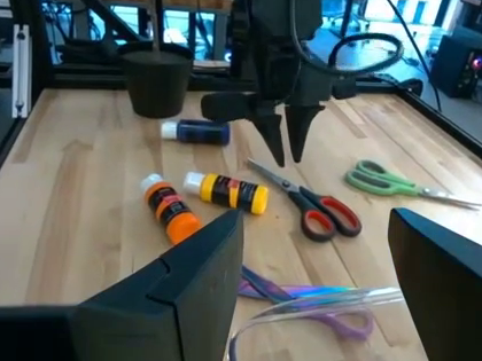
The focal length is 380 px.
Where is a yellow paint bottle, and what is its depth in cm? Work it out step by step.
Pixel: (220, 190)
Edges: (185, 181), (266, 202)
Size in pixels = √((266 − 185)² + (202 − 181)²) = 84 px
True size ≈ 10.3 cm
Depth = focal length × true size / size in pixels = 380 × 10.3 / 84 = 46.6 cm
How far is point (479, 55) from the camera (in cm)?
336.0
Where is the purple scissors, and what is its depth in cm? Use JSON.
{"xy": [266, 289], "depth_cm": 35.4}
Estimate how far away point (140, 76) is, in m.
0.558
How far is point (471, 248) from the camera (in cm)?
8.2
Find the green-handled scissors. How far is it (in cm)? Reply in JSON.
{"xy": [368, 178], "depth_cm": 54.0}
